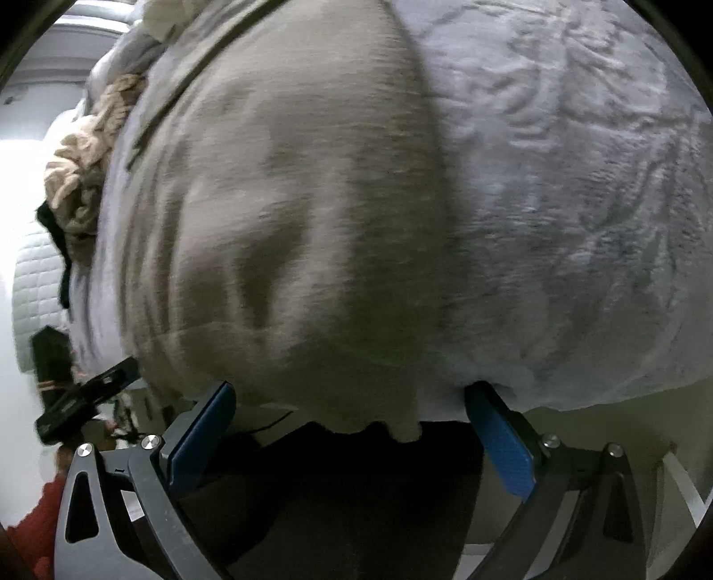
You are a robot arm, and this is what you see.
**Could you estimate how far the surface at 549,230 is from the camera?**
6 cm

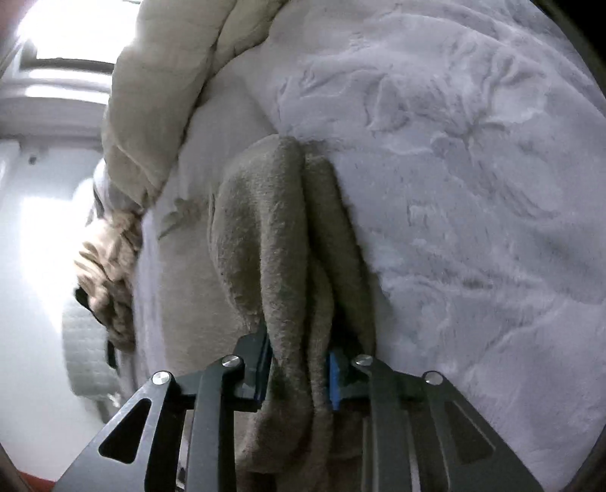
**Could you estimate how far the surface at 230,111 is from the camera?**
21 cm

